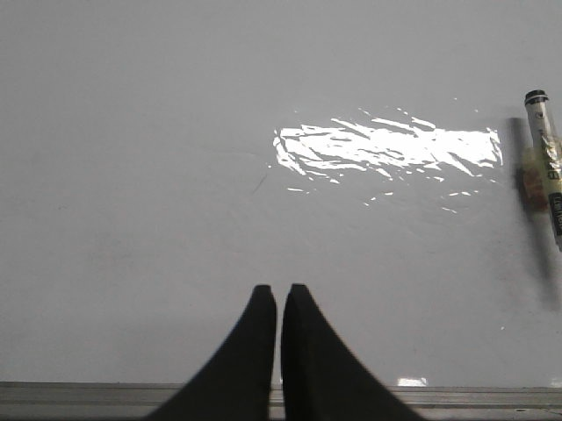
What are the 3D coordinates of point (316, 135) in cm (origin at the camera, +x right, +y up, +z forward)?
(2.4, 4.0, 30.2)

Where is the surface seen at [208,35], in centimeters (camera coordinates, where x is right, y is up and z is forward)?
(-5.4, 11.6, 32.2)

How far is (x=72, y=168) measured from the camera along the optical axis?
0.900 ft

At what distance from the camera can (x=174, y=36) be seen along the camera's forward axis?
31.8 centimetres

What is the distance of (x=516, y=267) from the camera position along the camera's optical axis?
0.889 ft

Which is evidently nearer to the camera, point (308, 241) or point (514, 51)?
point (308, 241)

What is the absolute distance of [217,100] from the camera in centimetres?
30.4

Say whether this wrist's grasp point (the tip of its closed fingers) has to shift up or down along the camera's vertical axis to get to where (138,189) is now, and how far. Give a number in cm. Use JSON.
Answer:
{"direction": "up", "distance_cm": 3.6}

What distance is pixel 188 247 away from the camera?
261 mm

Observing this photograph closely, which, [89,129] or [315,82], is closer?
[89,129]

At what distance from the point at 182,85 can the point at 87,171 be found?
87 mm

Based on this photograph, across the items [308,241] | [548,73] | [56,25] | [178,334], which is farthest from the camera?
[548,73]

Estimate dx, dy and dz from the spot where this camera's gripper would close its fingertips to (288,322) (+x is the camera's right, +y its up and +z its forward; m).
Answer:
(0.002, 0.004, -0.018)

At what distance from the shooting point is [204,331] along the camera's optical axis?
0.787ft

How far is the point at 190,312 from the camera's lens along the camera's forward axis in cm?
24.4

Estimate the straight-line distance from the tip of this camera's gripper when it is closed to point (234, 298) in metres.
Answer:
0.140

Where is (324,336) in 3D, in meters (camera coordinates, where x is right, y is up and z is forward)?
(0.009, -0.029, 0.087)

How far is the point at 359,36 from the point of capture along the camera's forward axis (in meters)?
0.337

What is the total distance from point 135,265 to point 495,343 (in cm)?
21.2

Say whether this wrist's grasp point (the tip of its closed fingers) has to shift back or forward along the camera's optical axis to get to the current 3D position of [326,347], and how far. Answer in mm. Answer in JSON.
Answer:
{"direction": "back", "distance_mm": 34}

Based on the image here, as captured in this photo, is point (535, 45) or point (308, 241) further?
point (535, 45)

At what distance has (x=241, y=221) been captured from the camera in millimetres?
273

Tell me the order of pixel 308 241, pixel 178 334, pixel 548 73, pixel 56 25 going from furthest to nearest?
pixel 548 73 > pixel 56 25 > pixel 308 241 > pixel 178 334

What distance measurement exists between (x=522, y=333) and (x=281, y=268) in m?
0.144

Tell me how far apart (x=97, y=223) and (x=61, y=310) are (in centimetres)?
5.3

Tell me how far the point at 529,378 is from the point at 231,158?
0.218 metres

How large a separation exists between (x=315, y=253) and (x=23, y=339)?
0.546ft
